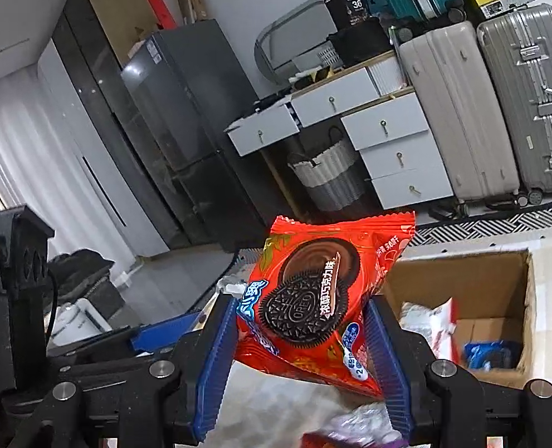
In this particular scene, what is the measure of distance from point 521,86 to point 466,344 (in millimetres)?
1283

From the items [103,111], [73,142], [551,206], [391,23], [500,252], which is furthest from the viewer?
[73,142]

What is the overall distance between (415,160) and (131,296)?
280.1 centimetres

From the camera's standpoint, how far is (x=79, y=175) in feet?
11.320

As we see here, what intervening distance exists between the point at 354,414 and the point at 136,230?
364.0 centimetres

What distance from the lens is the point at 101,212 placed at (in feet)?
11.858

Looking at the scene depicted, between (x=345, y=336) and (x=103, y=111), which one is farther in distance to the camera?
(x=103, y=111)

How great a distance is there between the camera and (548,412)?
0.051 m

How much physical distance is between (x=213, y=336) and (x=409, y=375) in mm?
56

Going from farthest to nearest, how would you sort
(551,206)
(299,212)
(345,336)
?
(299,212) → (551,206) → (345,336)

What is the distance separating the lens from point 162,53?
6.443 feet

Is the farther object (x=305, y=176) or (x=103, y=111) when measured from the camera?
(x=103, y=111)

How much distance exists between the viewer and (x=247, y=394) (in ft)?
1.679

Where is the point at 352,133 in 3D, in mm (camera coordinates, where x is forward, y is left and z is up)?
(1709, -396, 470)

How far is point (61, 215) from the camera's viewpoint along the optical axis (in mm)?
3314

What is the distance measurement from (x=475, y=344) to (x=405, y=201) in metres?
1.538

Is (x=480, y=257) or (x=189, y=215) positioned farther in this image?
(x=189, y=215)

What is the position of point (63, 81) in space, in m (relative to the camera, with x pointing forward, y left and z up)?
(2.881, 2.281, 1.481)

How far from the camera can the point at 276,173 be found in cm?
218.1

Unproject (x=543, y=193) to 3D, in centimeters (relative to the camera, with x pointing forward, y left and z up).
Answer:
(126.0, -126.8, 14.5)

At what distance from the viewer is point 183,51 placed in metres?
2.046

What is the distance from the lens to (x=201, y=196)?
2.596m

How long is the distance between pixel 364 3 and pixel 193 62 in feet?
4.041
